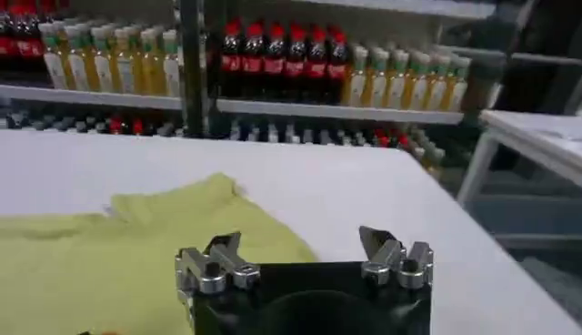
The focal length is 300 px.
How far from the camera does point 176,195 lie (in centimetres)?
38.9

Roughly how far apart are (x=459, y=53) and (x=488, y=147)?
1.323 ft

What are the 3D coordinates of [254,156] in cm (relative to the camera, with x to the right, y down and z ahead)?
(-7.0, -2.9, 51.9)

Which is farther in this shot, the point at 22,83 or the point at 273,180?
the point at 22,83

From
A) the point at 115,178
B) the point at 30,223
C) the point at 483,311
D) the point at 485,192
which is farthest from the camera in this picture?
the point at 485,192

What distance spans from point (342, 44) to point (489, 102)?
52.7 cm

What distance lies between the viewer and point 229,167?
474 mm

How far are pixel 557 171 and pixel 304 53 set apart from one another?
77.7 cm

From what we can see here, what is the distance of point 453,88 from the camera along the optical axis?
106.5 centimetres

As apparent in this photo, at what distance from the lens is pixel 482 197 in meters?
1.914

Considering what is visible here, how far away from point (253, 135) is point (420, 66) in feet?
2.129

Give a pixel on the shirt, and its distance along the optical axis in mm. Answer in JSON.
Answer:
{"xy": [118, 246], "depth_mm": 302}

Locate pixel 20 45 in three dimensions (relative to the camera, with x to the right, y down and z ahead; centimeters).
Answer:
(-85.2, -39.7, 92.8)

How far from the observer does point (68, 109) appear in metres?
1.213

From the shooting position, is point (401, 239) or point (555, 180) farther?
point (555, 180)

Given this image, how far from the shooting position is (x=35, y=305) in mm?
236

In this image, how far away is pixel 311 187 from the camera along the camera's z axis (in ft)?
1.461

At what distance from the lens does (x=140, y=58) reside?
38.63 inches
